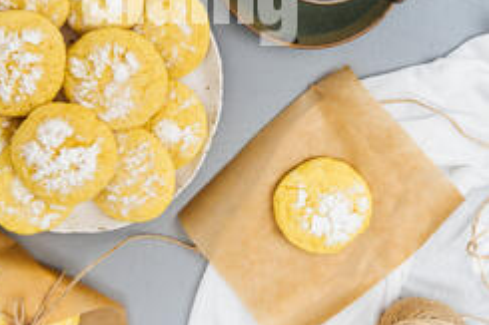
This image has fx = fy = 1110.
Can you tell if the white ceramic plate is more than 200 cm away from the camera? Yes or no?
No.

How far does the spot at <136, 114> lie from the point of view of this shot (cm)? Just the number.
75.7

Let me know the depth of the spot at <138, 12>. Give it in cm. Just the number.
78.1

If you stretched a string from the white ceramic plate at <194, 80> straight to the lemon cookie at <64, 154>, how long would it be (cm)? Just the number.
12.5

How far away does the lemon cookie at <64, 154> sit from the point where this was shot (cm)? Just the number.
73.6

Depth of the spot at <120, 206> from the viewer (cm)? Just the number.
77.1

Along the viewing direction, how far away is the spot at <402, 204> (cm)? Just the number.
83.3

